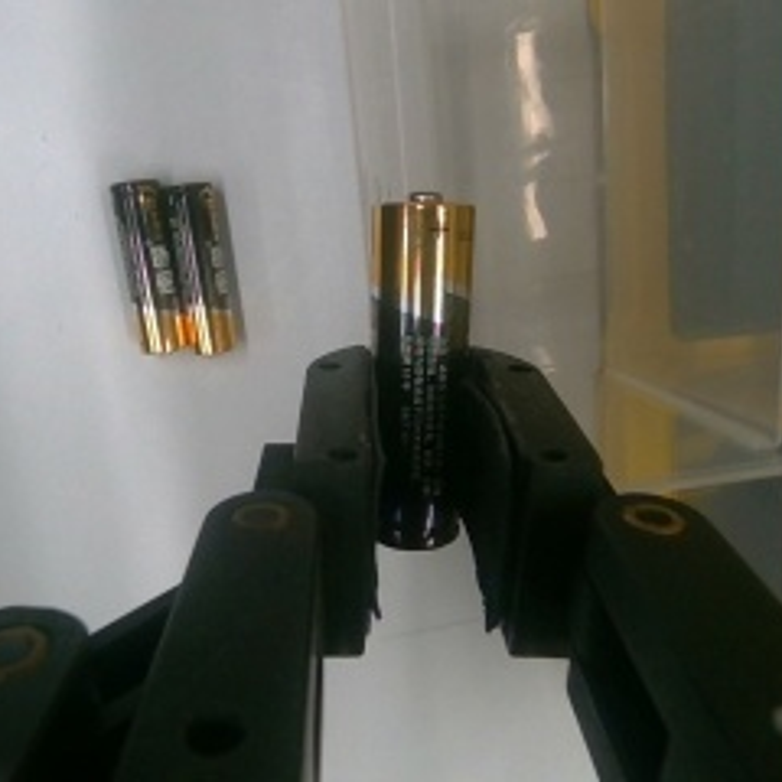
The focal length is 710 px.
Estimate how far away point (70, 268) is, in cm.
20.8
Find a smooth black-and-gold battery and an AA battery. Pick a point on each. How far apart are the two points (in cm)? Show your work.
Smooth black-and-gold battery: at (138, 203), depth: about 19.5 cm
AA battery: at (190, 200), depth: about 19.7 cm
Offset across the image: about 1.4 cm
Depth offset = 19.7 - 19.5 = 0.2 cm
Total distance = sqrt(offset across the image^2 + depth offset^2) = sqrt(1.4^2 + 0.2^2) = 1.4 cm
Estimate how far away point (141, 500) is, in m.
0.229
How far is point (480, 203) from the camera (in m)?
0.223
